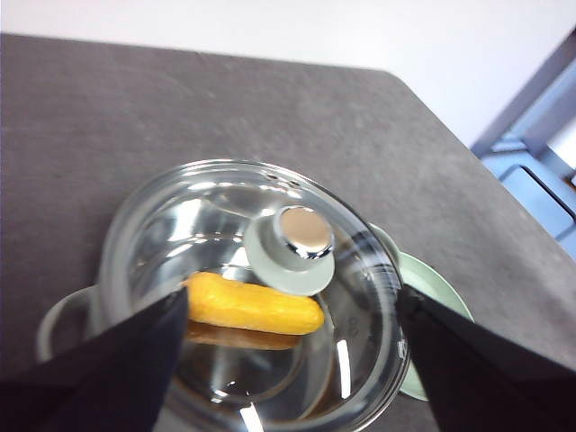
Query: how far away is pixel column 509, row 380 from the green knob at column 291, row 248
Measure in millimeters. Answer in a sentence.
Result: The distance is about 189 mm.
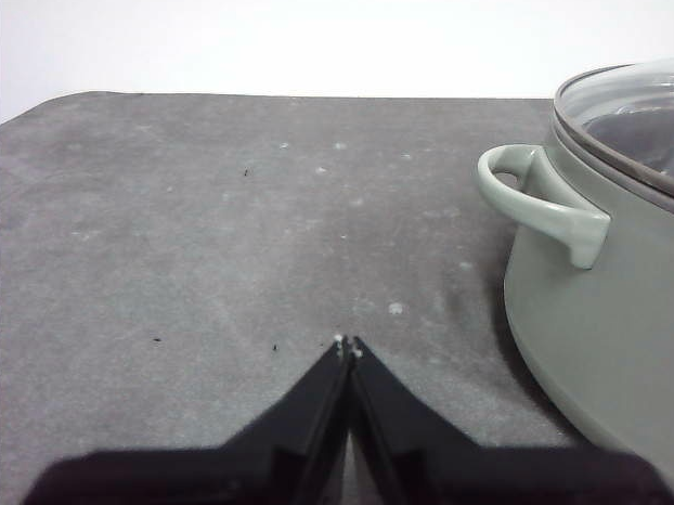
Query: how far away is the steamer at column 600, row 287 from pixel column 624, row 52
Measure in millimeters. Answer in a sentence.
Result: The distance is about 647 mm.
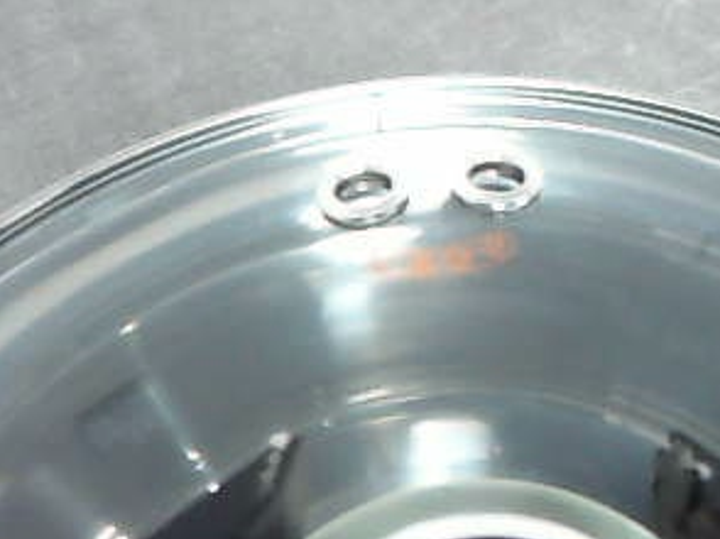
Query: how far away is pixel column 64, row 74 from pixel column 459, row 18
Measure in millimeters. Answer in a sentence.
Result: The distance is about 139 mm.
